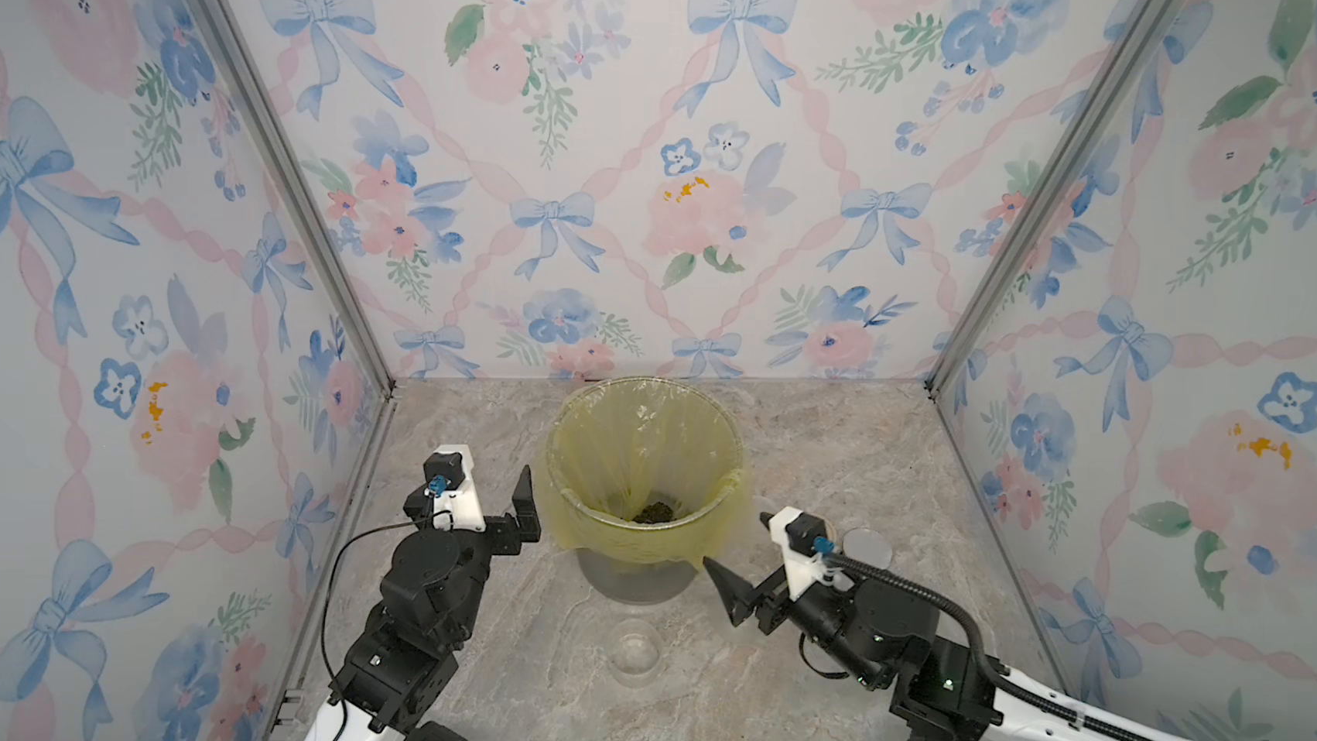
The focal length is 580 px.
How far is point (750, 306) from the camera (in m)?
1.135
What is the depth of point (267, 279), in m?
0.878
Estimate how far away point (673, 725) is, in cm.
81.6
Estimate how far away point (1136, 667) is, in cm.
77.9
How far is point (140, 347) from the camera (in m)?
0.626
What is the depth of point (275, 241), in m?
0.903
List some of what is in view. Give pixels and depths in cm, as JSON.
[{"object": "yellow plastic bin liner", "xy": [665, 456], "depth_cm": 89.6}, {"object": "grey mesh trash bin", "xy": [637, 582], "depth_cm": 95.1}]
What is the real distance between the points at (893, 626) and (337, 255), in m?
1.039
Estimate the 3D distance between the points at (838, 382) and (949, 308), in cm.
24.9
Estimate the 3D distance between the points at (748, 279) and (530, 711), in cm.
82.1
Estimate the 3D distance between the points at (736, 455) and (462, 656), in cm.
51.0
